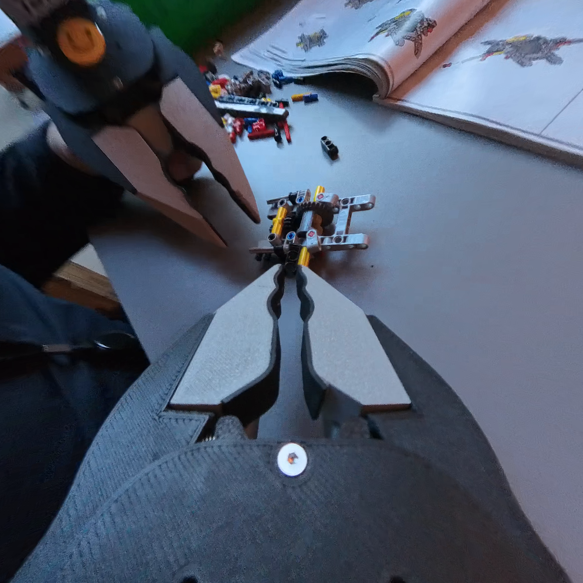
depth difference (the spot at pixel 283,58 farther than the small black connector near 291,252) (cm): 15.8
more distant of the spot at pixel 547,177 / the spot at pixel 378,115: spot at pixel 378,115
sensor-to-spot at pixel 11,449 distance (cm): 14.2
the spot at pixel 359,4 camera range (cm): 31.2
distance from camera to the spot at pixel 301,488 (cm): 4.6
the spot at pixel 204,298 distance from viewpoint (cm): 20.4
